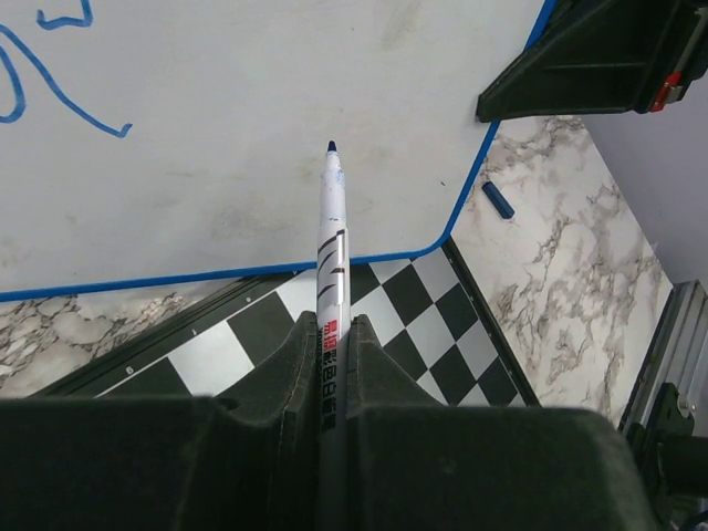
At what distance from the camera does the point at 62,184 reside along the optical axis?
173 millimetres

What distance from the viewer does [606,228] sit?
21.73 inches

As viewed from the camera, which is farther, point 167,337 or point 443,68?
point 167,337

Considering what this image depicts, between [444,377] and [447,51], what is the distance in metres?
0.219

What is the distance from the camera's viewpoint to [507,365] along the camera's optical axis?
1.188 ft

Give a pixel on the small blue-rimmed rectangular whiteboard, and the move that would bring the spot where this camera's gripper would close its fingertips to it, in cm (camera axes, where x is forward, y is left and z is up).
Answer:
(256, 100), offset (3.0, 3.5, 8.9)

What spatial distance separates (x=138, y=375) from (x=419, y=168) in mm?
180

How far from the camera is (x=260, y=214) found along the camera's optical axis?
219mm

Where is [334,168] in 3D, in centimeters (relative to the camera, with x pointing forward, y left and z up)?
(14.6, 0.7, 3.4)

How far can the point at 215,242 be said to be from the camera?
221 mm

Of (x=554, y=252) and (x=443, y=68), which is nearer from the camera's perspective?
(x=443, y=68)

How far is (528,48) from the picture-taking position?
209 mm

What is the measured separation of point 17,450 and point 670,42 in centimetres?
26.7

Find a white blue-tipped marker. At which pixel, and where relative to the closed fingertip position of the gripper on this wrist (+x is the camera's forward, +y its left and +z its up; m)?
(330, 237), offset (-0.014, 0.002, 0.029)

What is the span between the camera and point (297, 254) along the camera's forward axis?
0.247 meters

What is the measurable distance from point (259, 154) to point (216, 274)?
0.074m

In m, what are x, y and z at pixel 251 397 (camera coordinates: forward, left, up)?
(0.075, 0.018, -0.022)

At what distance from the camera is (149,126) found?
0.171m

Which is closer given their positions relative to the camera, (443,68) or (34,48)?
(34,48)
